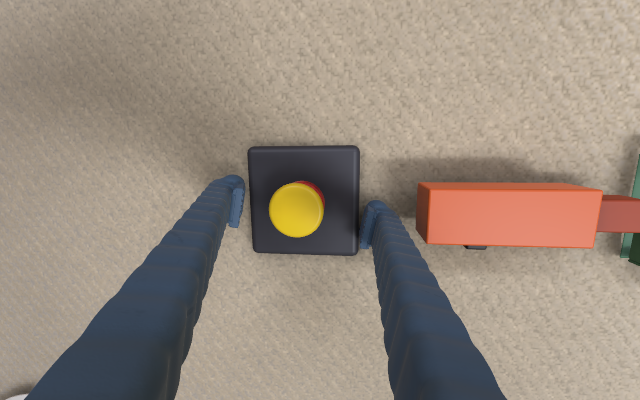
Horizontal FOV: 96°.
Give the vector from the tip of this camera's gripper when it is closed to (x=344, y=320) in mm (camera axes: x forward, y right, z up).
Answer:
(36, 46, -130)

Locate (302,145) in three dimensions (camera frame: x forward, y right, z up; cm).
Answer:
(30.6, -1.9, 5.8)

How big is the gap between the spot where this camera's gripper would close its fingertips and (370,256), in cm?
9.1

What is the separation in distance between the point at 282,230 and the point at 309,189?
47 mm

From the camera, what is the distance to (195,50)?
30.1 centimetres

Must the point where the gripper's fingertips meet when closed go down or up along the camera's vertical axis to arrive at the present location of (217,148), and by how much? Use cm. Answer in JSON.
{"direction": "up", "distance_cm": 6.8}

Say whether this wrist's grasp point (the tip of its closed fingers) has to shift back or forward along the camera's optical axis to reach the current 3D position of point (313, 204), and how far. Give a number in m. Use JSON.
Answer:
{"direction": "back", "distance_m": 0.038}

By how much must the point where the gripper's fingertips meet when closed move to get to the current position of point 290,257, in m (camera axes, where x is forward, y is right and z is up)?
(0.029, -0.017, -0.055)

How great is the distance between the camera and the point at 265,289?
0.34 meters

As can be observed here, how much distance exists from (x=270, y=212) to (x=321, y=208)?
0.158ft

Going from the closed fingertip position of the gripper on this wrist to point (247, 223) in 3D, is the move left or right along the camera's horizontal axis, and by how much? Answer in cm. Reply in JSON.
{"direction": "left", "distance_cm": 6.6}

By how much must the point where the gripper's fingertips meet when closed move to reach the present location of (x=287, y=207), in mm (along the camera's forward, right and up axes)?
(-35, -13, 4)

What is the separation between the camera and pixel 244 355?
0.36 metres

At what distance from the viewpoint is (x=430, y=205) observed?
0.24 metres

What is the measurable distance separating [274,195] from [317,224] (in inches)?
1.89

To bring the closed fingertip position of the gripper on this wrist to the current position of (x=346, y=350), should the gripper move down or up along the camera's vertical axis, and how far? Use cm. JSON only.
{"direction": "down", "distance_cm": 16.9}

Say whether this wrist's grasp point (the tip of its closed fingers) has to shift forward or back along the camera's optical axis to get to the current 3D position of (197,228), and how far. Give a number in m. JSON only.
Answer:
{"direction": "back", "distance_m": 0.152}

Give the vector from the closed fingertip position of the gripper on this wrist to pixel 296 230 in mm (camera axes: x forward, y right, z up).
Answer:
(-32, -5, -17)

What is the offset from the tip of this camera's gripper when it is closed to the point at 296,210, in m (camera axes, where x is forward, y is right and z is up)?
(-0.035, -0.005, 0.001)

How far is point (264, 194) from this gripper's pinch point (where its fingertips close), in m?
0.05
